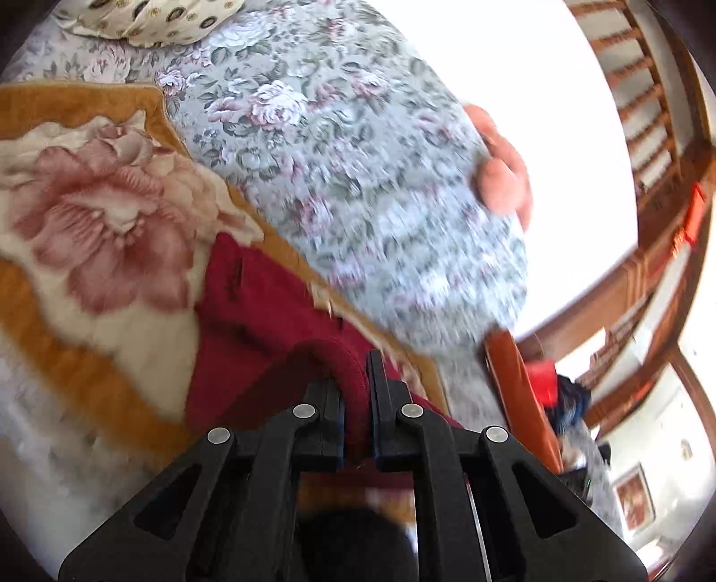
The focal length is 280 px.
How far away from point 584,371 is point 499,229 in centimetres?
193.5

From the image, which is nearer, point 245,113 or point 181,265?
point 181,265

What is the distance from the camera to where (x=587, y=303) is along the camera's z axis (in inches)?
46.59

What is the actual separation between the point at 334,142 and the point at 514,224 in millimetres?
576

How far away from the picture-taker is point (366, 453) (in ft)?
0.279

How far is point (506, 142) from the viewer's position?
2.062 ft

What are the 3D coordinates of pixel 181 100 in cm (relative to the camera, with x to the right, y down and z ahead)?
(-34.7, -38.3, 36.9)

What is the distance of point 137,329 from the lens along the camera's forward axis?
0.189 metres

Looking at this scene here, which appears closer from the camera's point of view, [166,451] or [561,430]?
[166,451]

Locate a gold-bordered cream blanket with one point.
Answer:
(112, 251)

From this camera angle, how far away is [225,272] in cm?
31.6

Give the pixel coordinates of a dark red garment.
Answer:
(260, 314)

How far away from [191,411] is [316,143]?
0.526 m

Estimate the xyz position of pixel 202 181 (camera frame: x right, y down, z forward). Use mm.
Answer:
(-262, -191, 397)

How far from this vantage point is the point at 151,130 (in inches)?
13.89

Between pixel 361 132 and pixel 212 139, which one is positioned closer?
pixel 212 139

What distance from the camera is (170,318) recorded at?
227 mm

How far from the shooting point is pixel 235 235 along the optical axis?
1.349 feet

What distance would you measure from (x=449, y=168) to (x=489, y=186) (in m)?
0.114
